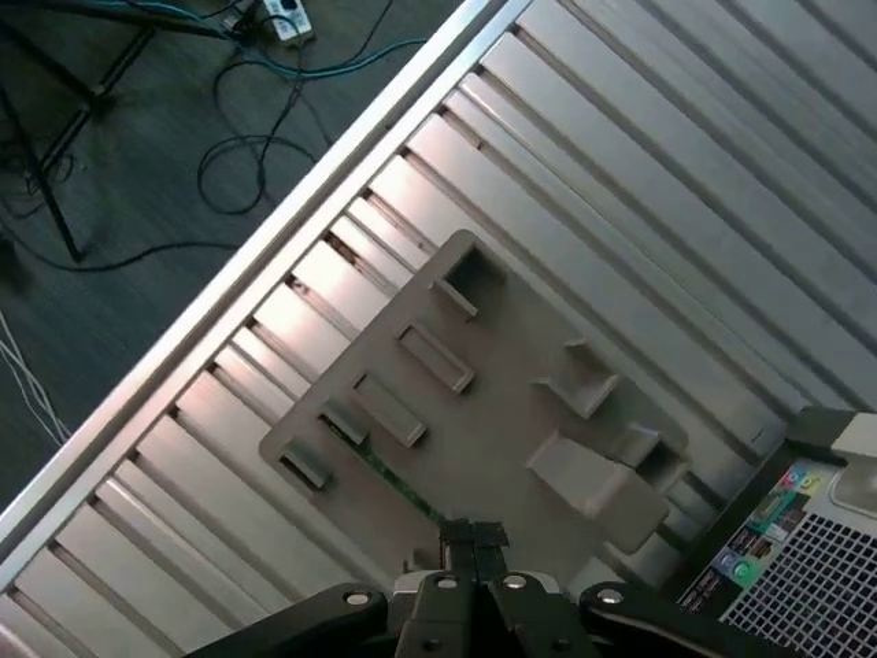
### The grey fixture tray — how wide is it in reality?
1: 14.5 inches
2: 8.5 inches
2

